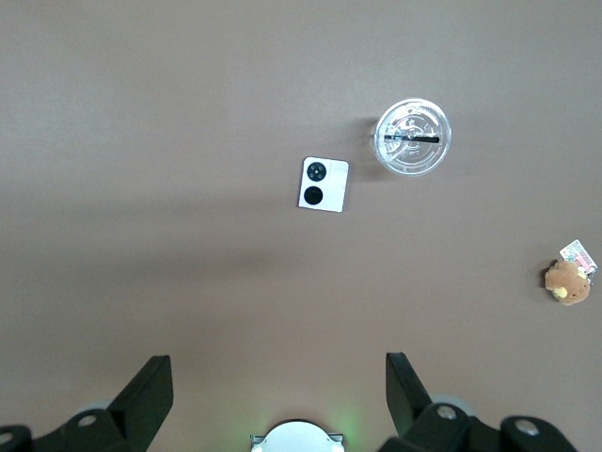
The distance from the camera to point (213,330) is 68.2 centimeters.
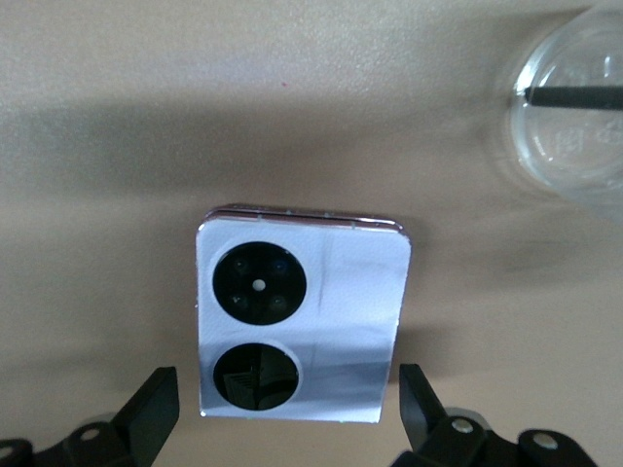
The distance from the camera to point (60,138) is 12.6 centimeters.
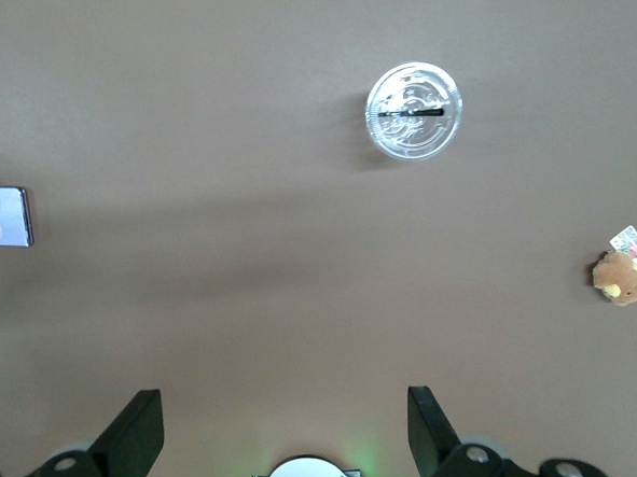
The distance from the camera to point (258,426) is 69.0 centimeters.
